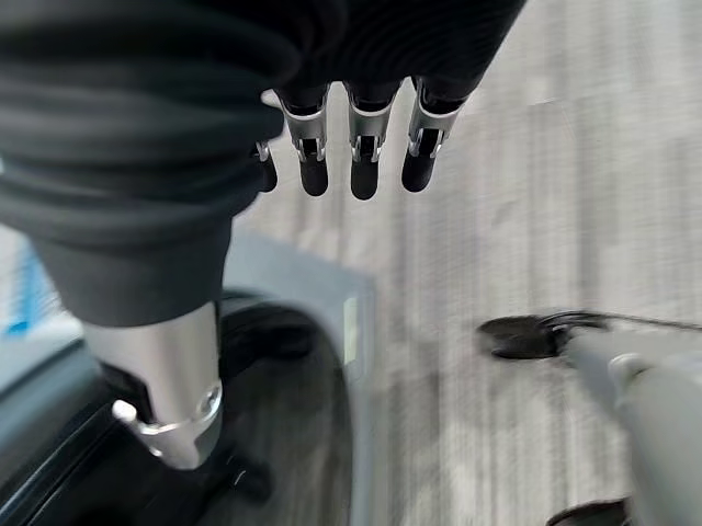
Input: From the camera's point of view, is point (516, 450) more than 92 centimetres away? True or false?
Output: False
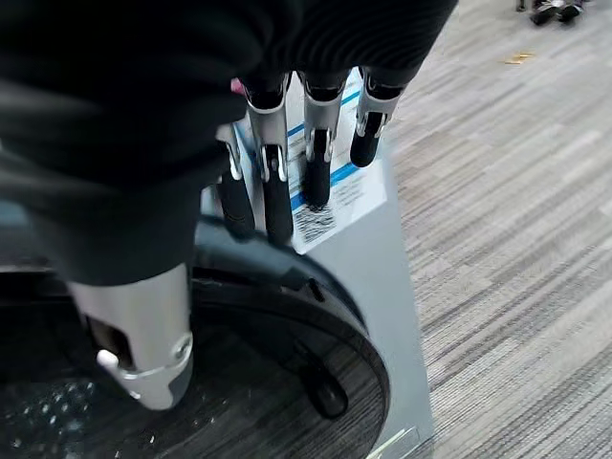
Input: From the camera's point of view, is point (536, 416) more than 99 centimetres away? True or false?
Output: False
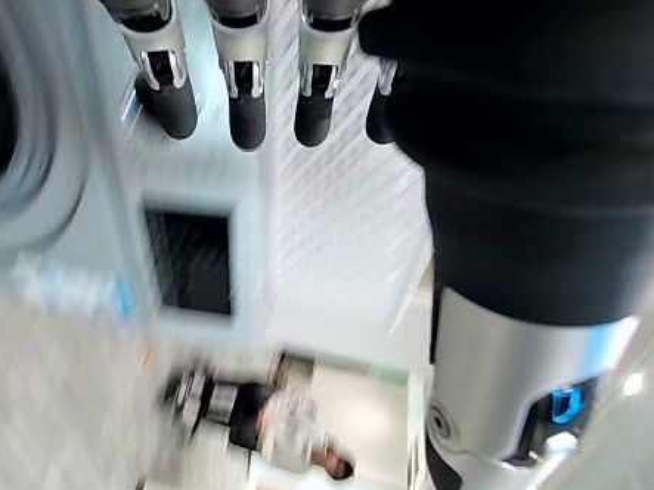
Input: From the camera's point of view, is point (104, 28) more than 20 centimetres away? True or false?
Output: True
